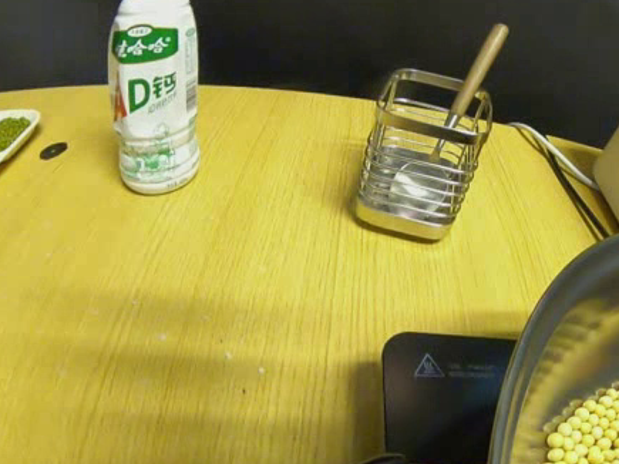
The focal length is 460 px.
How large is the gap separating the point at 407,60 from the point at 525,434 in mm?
507

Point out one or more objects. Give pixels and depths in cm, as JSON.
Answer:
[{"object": "wooden table", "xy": [74, 372], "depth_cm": 22.4}, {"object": "wooden-handled utensil", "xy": [477, 77], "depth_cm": 31.4}, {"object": "black induction cooktop", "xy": [446, 402], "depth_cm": 16.1}]

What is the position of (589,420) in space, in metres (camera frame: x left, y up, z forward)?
(-0.119, -0.091, 0.153)

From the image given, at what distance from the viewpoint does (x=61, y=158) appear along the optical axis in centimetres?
38.6

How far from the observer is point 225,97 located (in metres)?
0.500

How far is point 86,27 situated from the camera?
48.2 centimetres

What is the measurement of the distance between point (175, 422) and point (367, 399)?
0.102 metres

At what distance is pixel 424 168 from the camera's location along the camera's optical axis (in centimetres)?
31.2

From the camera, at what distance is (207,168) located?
382 mm

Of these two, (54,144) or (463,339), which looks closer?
(463,339)

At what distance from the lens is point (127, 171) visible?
0.335m

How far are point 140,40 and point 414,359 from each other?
26.9cm

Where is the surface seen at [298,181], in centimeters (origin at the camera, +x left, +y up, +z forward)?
(1.0, 4.8, 37.6)

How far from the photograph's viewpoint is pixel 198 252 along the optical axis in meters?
0.303

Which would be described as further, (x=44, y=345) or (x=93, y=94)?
(x=93, y=94)

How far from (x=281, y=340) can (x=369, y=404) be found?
2.55 inches

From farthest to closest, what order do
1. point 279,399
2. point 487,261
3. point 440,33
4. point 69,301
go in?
point 440,33 > point 487,261 > point 69,301 > point 279,399

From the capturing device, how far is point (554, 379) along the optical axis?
15.6cm
